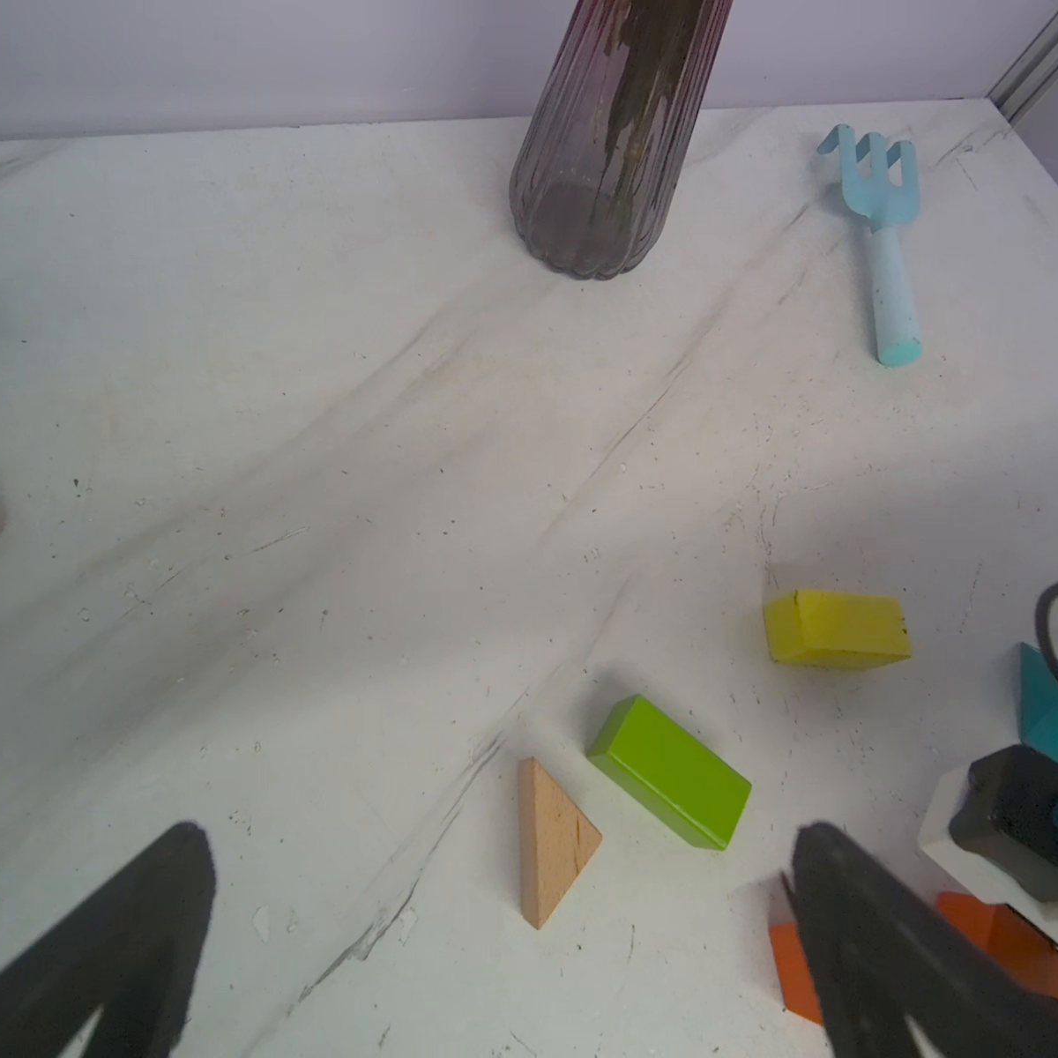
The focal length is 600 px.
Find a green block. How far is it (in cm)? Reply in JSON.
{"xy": [644, 751], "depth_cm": 25.3}
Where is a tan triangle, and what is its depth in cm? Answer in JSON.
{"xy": [562, 839], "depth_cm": 23.5}
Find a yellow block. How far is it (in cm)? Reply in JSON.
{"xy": [826, 629], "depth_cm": 29.3}
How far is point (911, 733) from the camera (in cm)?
31.4
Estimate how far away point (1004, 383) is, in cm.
43.5
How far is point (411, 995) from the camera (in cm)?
23.0
